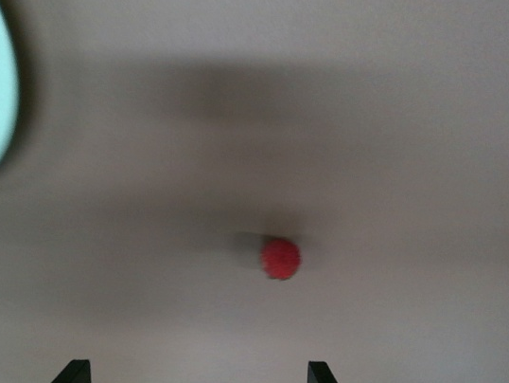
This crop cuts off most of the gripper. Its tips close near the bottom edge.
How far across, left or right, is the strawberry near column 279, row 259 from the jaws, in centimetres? For the strawberry near column 279, row 259: 5.3 centimetres to the right.
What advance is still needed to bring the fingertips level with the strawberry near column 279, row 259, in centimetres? 11.7 centimetres forward.
